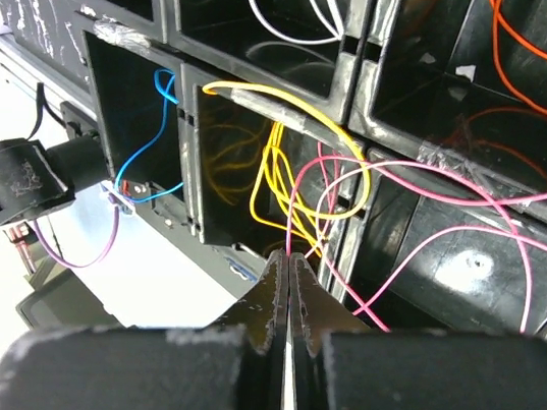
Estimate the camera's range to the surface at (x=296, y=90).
17.9 cm
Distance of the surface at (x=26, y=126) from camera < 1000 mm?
yes
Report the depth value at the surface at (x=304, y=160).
30.5 cm
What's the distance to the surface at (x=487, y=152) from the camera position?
15.0 cm
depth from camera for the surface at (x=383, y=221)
21.5 cm
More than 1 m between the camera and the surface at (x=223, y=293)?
no
